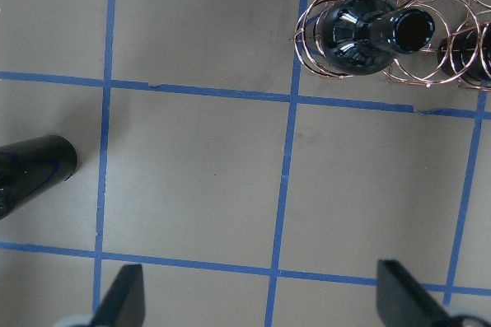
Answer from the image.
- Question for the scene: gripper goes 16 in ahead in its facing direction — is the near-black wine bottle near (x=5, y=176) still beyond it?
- no
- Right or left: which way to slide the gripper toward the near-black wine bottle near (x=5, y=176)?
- left
